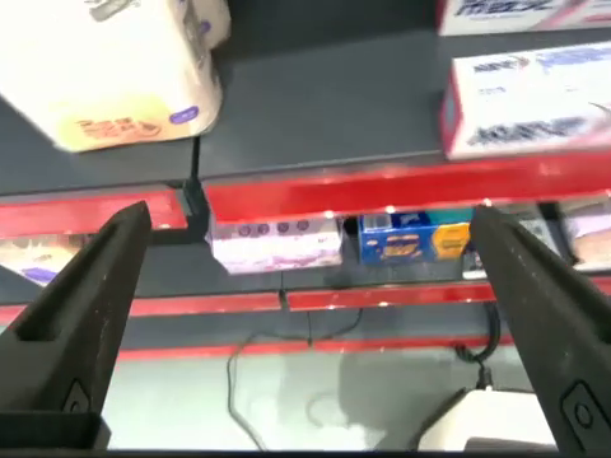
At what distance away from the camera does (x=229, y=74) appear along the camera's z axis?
372 mm

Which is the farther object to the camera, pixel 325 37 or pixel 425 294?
pixel 425 294

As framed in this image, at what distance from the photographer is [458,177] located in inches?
12.74

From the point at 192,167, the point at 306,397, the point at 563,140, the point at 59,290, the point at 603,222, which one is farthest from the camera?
the point at 306,397

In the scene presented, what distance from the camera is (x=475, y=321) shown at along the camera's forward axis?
100.2 centimetres

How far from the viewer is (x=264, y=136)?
1.122ft

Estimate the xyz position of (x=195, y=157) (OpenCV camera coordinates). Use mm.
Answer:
(-94, -61, 350)

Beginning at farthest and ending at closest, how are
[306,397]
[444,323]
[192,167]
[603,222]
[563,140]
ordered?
[306,397] → [444,323] → [603,222] → [192,167] → [563,140]

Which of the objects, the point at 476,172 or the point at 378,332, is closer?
the point at 476,172

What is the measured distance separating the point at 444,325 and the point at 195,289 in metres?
0.611

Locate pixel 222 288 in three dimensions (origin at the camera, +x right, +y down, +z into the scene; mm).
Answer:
(-143, 101, 702)

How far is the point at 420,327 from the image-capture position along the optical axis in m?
1.005

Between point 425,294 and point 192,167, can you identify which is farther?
point 425,294

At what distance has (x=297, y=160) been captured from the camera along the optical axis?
1.079ft

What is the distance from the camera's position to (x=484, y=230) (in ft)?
0.399

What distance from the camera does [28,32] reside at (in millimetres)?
252

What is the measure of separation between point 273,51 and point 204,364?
3.314 ft

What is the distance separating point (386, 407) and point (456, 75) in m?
1.009

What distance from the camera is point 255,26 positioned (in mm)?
389

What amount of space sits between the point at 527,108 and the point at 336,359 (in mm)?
978

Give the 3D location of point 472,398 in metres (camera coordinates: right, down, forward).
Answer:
(0.343, 0.350, 0.867)

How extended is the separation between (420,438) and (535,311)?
3.444 ft

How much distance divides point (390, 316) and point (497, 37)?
2.507 ft
